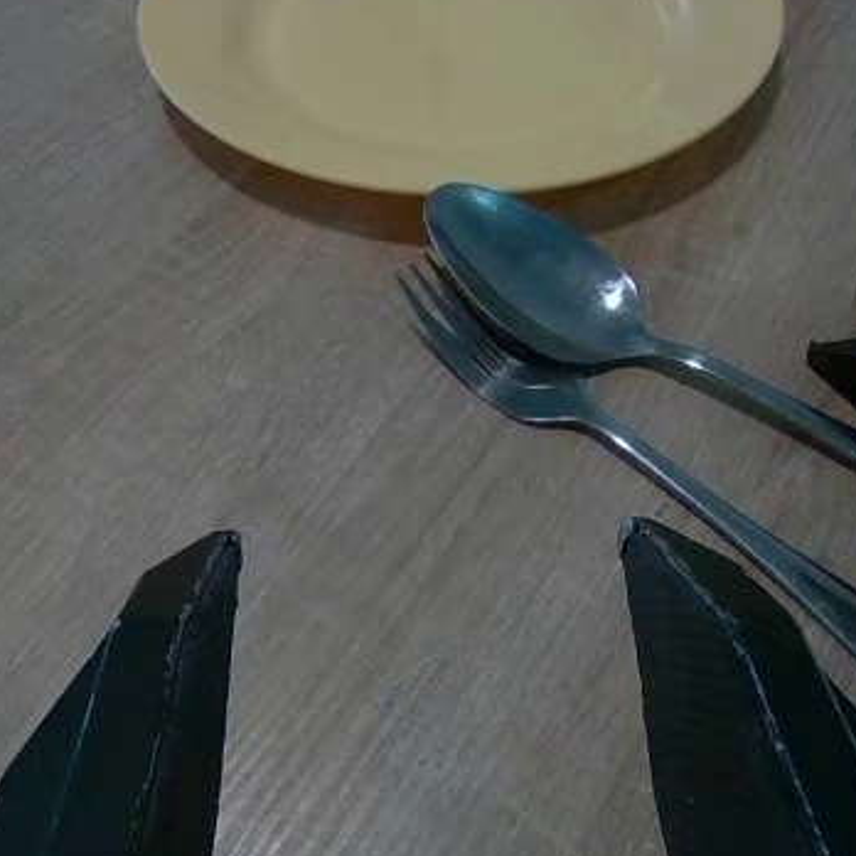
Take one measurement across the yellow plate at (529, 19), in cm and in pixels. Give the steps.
Physical span ≈ 20.0 cm
Edges: (138, 19), (780, 19)
Span in the image = 780 − 138 = 642 px
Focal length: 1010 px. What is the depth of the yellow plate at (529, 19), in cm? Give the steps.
Depth = focal length × physical span ÷ span in the image = 1010 × 20.0 ÷ 642 = 31.5 cm
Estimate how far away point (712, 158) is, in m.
0.286
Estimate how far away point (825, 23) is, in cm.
32.5
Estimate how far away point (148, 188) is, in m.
0.291
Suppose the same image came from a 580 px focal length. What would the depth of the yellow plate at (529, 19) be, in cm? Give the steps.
Depth = focal length × physical span ÷ span in the image = 580 × 20.0 ÷ 642 = 18.1 cm
